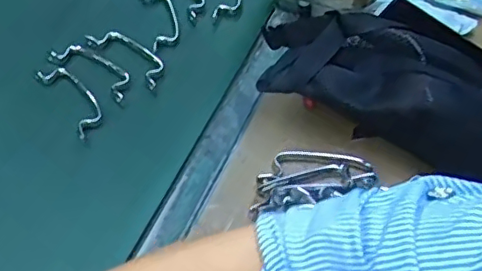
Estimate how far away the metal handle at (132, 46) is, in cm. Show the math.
Opposite edges: (86, 35), (156, 87)
True span ≈ 10.7 cm
Span in the image = √((156 − 86)² + (87 − 35)²) = 87 px
Focal length ≈ 570 px
Distance = focal length × true span / span in the image = 570 × 10.7 / 87 = 70.1 cm
